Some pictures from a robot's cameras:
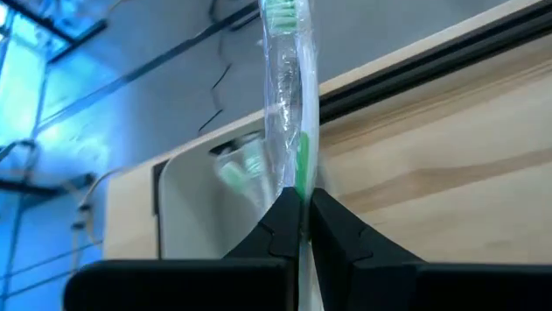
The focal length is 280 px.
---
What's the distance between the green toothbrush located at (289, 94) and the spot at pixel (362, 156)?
Best guess: 16.5 centimetres.
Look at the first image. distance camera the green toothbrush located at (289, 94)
About 11.1 centimetres.
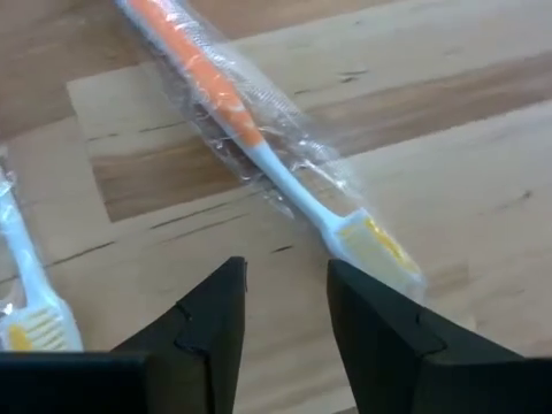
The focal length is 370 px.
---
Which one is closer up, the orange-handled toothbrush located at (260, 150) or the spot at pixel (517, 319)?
The orange-handled toothbrush located at (260, 150) is nearer the lens.
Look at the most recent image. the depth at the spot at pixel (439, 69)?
That's 12.5 centimetres.
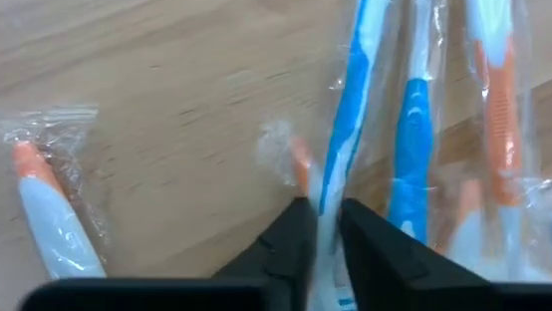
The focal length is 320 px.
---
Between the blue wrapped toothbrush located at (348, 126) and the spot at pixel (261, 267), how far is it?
I'd say 5.9 centimetres.
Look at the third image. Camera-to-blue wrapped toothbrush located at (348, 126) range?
Depth: 10.5 centimetres.
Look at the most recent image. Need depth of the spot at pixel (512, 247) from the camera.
Depth: 11.4 centimetres.
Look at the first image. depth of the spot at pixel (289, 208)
Its depth is about 8.6 centimetres.
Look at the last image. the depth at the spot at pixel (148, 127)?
It's roughly 10.2 centimetres from the lens.
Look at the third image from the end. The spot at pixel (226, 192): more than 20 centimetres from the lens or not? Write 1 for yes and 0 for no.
1
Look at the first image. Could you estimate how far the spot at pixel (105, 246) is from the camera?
Its depth is about 36.5 centimetres.
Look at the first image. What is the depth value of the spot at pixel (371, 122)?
The depth is 26.2 centimetres.
